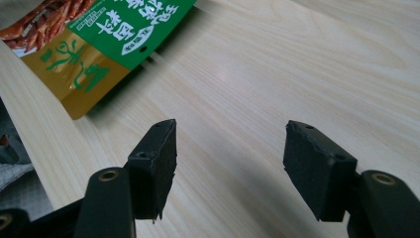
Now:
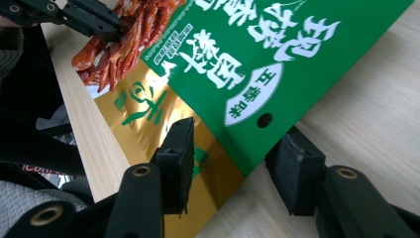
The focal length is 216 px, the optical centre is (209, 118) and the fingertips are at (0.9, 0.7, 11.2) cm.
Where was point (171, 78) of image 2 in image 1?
[89, 37]
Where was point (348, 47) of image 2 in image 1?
[181, 15]
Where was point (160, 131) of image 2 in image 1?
[78, 67]
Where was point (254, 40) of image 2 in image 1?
[141, 15]
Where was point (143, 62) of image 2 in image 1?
[68, 29]
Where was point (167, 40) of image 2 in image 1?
[88, 16]
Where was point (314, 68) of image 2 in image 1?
[166, 26]
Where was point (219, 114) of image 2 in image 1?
[118, 51]
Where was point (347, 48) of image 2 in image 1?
[181, 16]
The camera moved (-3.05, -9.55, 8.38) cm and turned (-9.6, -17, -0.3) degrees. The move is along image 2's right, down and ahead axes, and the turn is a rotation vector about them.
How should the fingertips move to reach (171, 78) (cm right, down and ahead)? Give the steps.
Match in image 1: (89, 37)
Lens distortion: small
Corrected for the turn = (89, 37) rotated by (9.6, 17, 0.3) degrees = (158, 4)
Disparity in y = 4 − 78 = -74 px
Pixels from centre = 4 − 118 = -114 px
Depth = (focal length × move down − pixels from centre × move ahead) / disparity = (216 × (-9.55) − (-114) × 8.38) / (-74) = (-2062.8 − (-955.32)) / (-74) = -1107.48 / (-74) = 15.0 cm
Right of the camera = (x − centre x) × depth / focal length = (171 − 209) × 15.0 / 216 = -2.6 cm
Down from the camera = (y − centre y) × depth / focal length = (78 − 118) × 15.0 / 216 = -2.8 cm
From the fingertips = (right, down, depth) − fingertips = (-2.6, -2.8, 15.0) − (0.9, 0.7, 11.2) = (-3.5, -3.5, 3.8) cm
If I closed now, would that point be between the fingertips? no
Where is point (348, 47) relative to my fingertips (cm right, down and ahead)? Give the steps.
Match in image 1: (181, 15)
Lens distortion: small
Corrected for the turn = (181, 15) rotated by (9.6, 17, 0.3) degrees = (247, -35)
Disparity in x = 247 − 348 = -101 px
Pixels from centre = 247 − 209 = 38 px
Depth = (focal length × move right − pixels from centre × move ahead) / disparity = (216 × (-3.05) − 38 × 8.38) / (-101) = (-658.8 − 318.44) / (-101) = -977.24 / (-101) = 9.7 cm
Right of the camera = (x − centre x) × depth / focal length = (348 − 209) × 9.7 / 216 = 6.2 cm
Down from the camera = (y − centre y) × depth / focal length = (47 − 118) × 9.7 / 216 = -3.2 cm
From the fingertips = (right, down, depth) − fingertips = (6.2, -3.2, 9.7) − (0.9, 0.7, 11.2) = (5.3, -3.9, -1.5) cm
If I closed now, would that point be between the fingertips? no
